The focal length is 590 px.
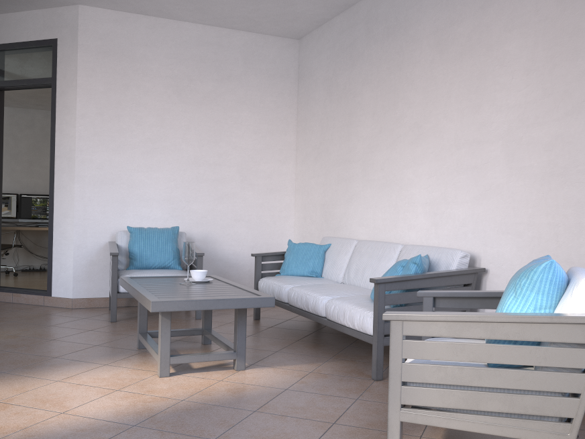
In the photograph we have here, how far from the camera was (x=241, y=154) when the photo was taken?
20.9 ft

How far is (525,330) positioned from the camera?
2.02m

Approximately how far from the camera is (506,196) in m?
3.63

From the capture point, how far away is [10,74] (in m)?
6.07

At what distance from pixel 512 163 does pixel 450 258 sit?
2.29 feet

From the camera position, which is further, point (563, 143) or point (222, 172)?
point (222, 172)

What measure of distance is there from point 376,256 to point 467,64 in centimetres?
154

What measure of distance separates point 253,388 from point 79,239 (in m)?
3.18

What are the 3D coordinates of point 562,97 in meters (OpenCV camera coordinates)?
(1.49, -0.67, 3.25)

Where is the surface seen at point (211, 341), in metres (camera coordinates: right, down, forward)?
(-0.60, 0.90, 4.43)

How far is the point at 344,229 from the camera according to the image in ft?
18.2

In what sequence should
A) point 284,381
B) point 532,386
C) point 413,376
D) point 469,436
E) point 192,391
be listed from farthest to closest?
point 284,381 → point 192,391 → point 469,436 → point 413,376 → point 532,386

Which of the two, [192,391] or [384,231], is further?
[384,231]

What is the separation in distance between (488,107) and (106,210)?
3748 millimetres

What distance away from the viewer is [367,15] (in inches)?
207

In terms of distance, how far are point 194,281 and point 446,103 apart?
85.3 inches

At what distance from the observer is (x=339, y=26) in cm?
572

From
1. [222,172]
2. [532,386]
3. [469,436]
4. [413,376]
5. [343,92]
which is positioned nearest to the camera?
[532,386]

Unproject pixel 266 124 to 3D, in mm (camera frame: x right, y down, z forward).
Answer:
(-287, -1032, 6482)

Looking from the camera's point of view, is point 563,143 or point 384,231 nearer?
point 563,143

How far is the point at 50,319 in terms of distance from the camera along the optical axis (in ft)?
16.9

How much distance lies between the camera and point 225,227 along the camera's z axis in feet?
20.8

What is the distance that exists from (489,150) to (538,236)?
68 centimetres
